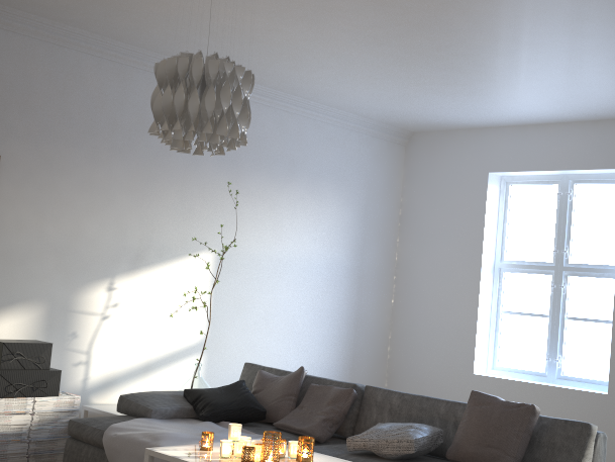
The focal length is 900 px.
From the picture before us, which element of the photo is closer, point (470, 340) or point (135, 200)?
point (135, 200)

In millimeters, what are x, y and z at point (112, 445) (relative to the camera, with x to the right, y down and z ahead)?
(-1036, 1140, 4822)

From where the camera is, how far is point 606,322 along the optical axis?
22.9 feet

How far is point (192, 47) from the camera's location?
5893 mm

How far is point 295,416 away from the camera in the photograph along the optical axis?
541 cm

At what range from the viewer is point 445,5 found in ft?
15.0

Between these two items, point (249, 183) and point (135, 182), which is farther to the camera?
point (249, 183)

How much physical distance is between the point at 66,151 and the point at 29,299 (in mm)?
964

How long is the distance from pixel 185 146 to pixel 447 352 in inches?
195

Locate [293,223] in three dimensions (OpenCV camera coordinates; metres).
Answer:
(-0.11, -0.06, 7.24)

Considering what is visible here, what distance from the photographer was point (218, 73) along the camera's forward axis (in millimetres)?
3123

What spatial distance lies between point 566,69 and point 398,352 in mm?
3381

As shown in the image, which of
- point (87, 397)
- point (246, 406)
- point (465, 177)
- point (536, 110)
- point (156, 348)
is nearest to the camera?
point (246, 406)

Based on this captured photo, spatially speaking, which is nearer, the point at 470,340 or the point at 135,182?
the point at 135,182

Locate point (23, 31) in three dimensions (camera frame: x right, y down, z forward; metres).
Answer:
(-1.73, -1.21, 5.53)

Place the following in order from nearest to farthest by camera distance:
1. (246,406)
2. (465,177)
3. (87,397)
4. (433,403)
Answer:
1. (433,403)
2. (246,406)
3. (87,397)
4. (465,177)

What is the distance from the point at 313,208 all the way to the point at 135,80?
1.95 m

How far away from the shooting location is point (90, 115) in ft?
19.3

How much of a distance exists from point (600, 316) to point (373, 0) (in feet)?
11.9

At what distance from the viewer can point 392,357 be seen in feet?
26.6

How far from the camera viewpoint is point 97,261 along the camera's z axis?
19.5ft

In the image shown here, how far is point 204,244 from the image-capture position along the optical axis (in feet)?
21.6

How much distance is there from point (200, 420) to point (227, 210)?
1845 millimetres
